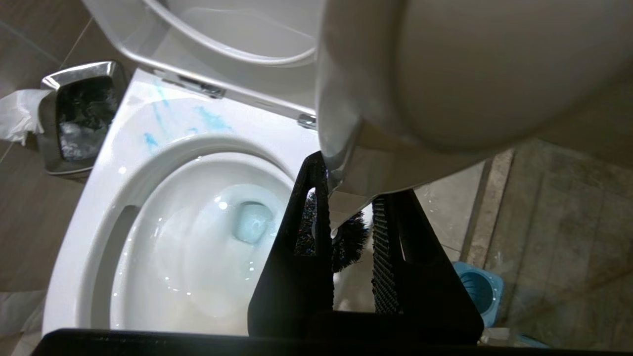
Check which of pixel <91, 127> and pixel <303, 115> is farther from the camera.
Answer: Pixel <91, 127>.
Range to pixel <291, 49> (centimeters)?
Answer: About 32.5 cm.
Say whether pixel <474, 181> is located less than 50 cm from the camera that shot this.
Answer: No.
